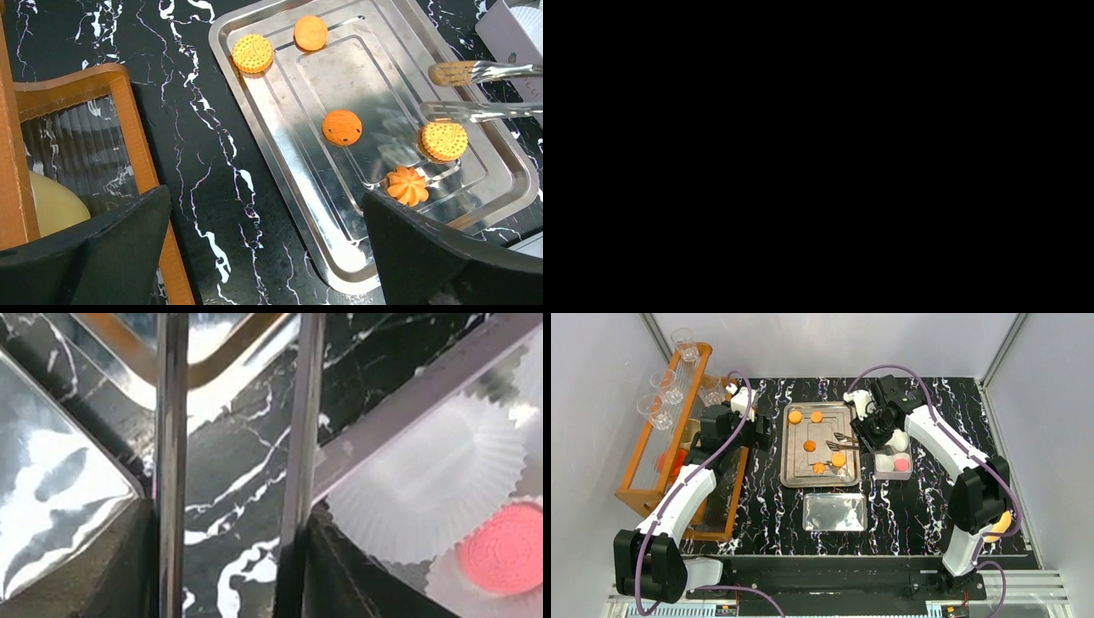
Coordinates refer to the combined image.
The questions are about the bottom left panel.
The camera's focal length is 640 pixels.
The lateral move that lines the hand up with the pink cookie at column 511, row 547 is 12.4cm right.
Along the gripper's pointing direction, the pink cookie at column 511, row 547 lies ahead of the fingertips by 6.5cm.
